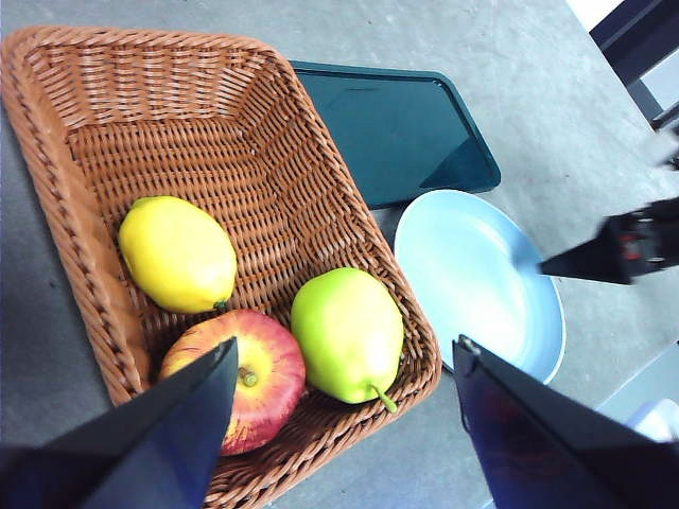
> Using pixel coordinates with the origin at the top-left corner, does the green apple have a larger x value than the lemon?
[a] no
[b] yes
[b]
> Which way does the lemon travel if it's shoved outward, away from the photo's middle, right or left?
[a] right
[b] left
[b]
